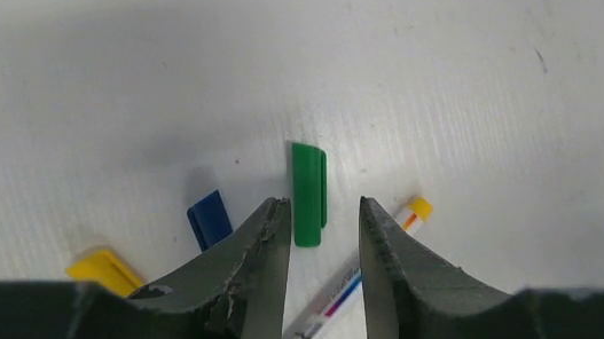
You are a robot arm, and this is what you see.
What's the remaining forward stroke to the yellow cap near (418, 205) in inches? Format: JSON -> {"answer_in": 1.0}
Should the TCP slide left or right to align with the yellow cap near (418, 205)? Format: JSON -> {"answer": "right"}
